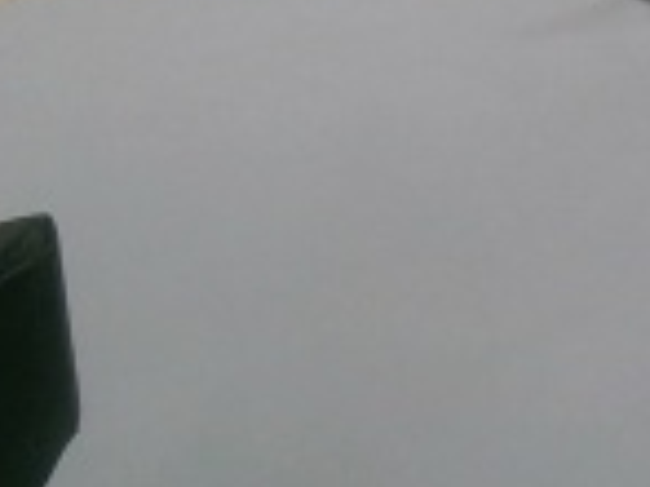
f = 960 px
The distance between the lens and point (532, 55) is 36.0 centimeters.
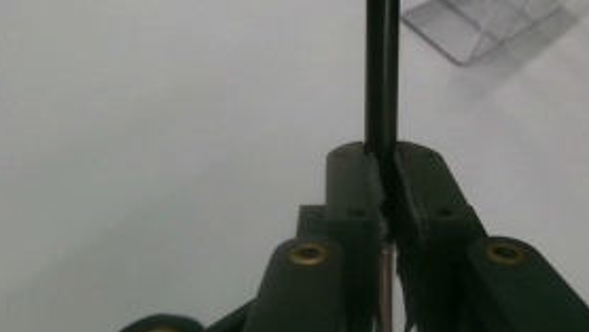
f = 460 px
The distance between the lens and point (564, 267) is 20.0 centimeters.
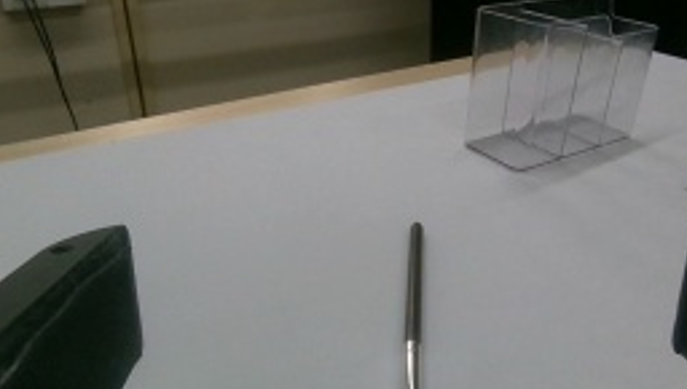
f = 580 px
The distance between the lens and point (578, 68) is 38.3 centimeters.
